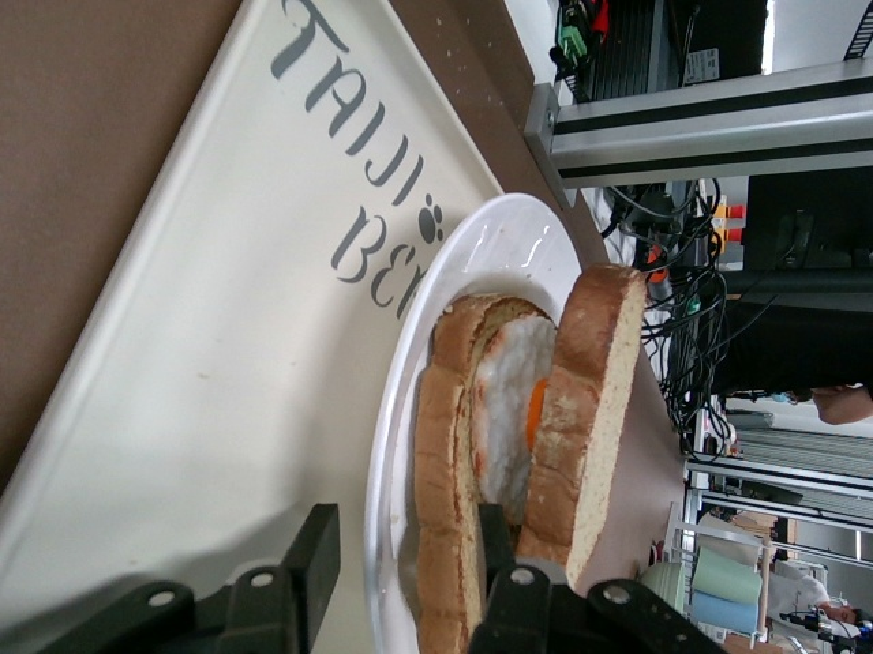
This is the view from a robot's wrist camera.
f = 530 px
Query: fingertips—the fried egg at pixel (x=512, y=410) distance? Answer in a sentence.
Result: From the end effector fingertips to the fried egg at pixel (x=512, y=410) it is 6.7 cm.
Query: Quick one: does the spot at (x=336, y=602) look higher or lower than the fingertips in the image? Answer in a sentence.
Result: The spot at (x=336, y=602) is lower in the image.
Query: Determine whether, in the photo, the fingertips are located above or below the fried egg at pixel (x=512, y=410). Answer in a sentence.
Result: The fingertips appear below the fried egg at pixel (x=512, y=410) in the photo.
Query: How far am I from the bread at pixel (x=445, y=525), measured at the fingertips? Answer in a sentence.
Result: Measured from the fingertips, the bread at pixel (x=445, y=525) is 3.0 cm away.
